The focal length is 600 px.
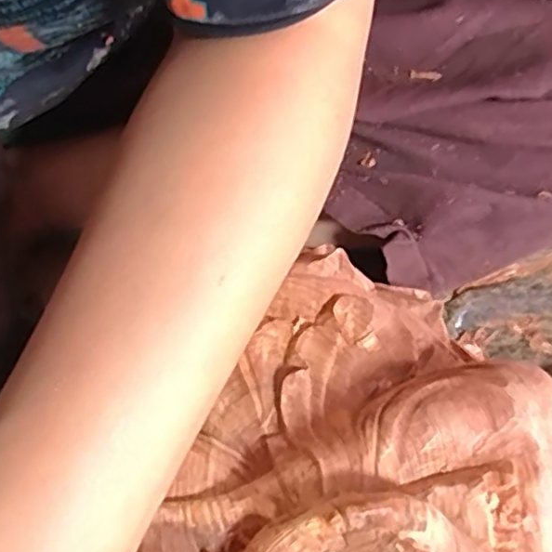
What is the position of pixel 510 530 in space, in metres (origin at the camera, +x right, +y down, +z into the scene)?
(0.080, 0.085, 0.221)

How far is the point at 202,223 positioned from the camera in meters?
0.169

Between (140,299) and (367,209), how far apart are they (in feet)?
0.531

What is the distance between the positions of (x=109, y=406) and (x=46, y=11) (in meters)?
0.163

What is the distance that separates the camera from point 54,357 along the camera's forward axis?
0.155 m

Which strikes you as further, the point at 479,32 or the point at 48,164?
the point at 48,164

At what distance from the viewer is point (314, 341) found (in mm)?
255

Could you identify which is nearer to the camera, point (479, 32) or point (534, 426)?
point (534, 426)

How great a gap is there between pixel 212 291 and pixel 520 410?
0.424 ft

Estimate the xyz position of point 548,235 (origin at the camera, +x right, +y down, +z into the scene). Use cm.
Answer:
(13.2, -2.2, 29.5)

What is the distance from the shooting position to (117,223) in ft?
0.562

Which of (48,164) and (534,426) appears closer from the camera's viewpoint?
(534,426)

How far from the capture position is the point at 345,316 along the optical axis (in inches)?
10.44

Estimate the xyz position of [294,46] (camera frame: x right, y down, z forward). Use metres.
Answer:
(0.006, -0.072, 0.179)

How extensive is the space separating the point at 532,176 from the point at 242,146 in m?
0.169

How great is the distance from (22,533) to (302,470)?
0.100 m

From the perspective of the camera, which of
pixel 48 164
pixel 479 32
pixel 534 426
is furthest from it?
pixel 48 164

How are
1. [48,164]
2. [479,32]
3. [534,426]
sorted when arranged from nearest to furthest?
[534,426] → [479,32] → [48,164]

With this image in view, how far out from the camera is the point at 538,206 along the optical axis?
0.280 metres

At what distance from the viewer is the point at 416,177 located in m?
0.282

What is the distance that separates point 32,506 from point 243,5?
0.145 metres

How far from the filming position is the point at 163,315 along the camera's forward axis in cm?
16.0

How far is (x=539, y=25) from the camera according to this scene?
273 millimetres
